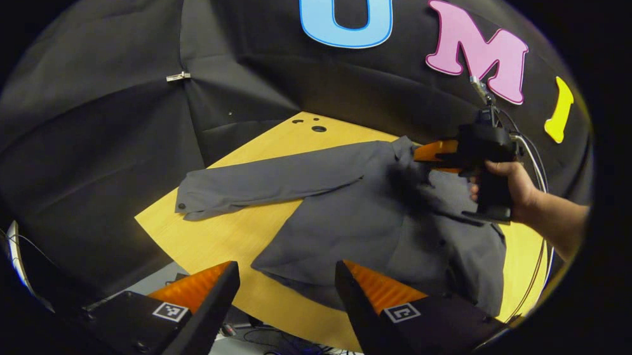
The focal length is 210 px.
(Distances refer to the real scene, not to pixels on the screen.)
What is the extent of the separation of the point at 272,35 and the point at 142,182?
2.589 ft

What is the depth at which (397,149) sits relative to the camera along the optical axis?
0.606 meters

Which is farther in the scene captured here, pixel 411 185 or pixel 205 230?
pixel 411 185

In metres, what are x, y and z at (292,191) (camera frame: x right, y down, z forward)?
(-0.048, 0.034, 0.417)

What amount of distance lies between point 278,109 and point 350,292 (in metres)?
0.812

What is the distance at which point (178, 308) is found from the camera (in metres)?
0.061

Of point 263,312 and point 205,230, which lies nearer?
point 263,312

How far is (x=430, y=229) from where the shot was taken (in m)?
0.343

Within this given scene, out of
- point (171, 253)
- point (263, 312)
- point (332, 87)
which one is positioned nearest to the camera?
point (263, 312)

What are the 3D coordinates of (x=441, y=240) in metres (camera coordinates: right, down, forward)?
(0.246, 0.136, 0.320)

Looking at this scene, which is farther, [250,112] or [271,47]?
[250,112]

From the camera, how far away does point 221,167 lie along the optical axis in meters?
0.446

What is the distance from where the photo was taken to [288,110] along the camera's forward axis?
80.0 centimetres

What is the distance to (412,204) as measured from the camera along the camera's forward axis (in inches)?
16.01

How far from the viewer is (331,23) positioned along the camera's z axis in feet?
1.494

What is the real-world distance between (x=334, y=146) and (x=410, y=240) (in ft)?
1.276

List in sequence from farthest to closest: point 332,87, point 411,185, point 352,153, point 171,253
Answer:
1. point 332,87
2. point 352,153
3. point 411,185
4. point 171,253

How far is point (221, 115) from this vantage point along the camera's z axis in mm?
752

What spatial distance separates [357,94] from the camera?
0.641 meters

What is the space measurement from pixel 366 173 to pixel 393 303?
1.407 ft

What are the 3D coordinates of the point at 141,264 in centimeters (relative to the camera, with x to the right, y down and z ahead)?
(-79.1, 48.4, 60.3)

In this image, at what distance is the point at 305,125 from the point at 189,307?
0.728 meters

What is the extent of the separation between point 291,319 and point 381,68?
0.718 m
